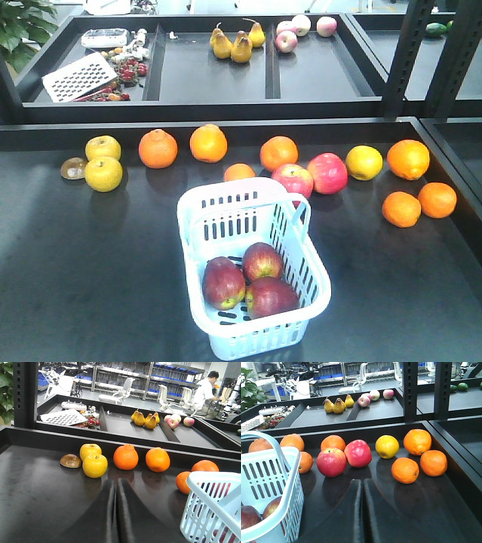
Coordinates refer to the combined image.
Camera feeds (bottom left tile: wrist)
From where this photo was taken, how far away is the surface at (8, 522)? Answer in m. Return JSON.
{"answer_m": 0.42}

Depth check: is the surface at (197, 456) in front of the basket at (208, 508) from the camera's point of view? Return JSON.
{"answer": false}

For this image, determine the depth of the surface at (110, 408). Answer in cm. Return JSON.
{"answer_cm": 149}

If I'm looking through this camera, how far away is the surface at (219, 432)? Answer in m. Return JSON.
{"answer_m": 1.28}

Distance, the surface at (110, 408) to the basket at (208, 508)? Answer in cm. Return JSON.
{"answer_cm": 121}

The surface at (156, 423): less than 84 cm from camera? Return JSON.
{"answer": false}

